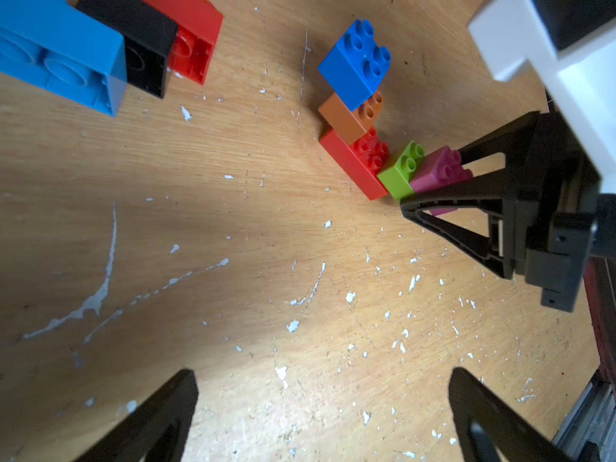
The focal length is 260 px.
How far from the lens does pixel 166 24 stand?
0.391 feet

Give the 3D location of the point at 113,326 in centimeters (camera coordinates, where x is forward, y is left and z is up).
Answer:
(11.9, 8.7, -4.0)

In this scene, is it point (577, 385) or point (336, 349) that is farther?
point (577, 385)

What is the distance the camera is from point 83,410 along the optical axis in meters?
0.109

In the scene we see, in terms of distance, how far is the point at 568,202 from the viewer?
0.366 ft

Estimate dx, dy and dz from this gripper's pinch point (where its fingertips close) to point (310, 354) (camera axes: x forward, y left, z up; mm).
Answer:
(74, 1, -24)

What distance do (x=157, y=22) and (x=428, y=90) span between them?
0.286m

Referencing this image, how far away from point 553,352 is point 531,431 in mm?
484

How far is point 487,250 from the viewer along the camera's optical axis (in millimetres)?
159

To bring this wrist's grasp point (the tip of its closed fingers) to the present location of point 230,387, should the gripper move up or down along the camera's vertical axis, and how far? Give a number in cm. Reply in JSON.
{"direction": "down", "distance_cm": 2.8}

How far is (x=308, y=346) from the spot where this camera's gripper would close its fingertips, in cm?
7.6

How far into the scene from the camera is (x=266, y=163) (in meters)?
0.172

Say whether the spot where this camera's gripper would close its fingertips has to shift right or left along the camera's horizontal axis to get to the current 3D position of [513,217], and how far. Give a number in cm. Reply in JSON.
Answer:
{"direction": "right", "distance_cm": 10.0}

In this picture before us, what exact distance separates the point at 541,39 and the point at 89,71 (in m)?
0.168

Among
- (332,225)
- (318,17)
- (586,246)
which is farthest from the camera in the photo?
(318,17)

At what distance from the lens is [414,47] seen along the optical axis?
11.72 inches

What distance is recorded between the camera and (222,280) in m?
0.147

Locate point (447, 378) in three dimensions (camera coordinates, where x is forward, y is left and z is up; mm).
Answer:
(241, -133, -132)

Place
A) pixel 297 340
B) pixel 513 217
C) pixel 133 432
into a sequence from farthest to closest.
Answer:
pixel 297 340, pixel 513 217, pixel 133 432

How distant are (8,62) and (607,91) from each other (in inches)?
8.92

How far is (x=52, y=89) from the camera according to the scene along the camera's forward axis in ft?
0.386

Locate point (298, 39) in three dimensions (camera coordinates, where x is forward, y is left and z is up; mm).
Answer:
(203, 7, 139)

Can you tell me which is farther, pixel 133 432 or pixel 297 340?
pixel 297 340

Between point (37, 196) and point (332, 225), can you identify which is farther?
point (332, 225)

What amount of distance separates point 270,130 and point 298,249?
0.258 feet

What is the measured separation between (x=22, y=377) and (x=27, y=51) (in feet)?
0.376

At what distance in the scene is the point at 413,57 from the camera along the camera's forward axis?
29.4 cm
